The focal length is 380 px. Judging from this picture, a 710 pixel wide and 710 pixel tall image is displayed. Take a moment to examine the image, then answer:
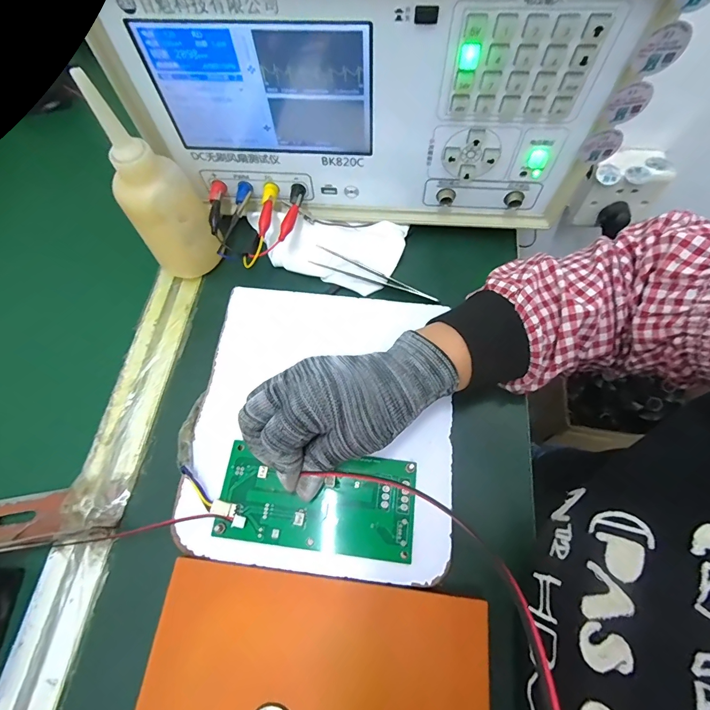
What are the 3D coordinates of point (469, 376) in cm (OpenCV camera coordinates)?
(7.8, 1.4, 26.0)

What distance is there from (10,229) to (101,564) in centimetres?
41.4

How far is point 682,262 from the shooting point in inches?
9.35

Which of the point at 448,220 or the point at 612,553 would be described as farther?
the point at 448,220

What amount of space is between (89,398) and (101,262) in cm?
19.0

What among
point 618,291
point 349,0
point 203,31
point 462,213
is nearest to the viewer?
point 349,0

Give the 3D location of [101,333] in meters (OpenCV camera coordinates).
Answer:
(-0.309, -0.026, 0.463)

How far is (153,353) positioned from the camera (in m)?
0.334

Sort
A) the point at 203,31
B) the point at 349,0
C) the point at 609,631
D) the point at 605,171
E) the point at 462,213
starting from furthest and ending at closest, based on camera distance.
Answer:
1. the point at 605,171
2. the point at 462,213
3. the point at 203,31
4. the point at 349,0
5. the point at 609,631

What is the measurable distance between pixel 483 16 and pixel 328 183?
0.529 feet

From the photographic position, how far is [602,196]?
19.15 inches

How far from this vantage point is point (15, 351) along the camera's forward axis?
0.401 m

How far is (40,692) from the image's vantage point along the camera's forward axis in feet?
0.776

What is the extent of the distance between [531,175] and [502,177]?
0.88 inches

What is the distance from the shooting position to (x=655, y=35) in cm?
21.3

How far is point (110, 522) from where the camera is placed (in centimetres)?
27.5

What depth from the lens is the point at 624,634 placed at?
0.553 ft

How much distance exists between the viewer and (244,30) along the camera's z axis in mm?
239

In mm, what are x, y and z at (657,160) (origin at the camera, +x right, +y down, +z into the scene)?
(364, -234, 456)

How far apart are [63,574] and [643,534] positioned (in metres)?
0.360

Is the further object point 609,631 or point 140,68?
point 140,68

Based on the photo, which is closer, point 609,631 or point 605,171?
point 609,631

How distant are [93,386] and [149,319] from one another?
14.3cm
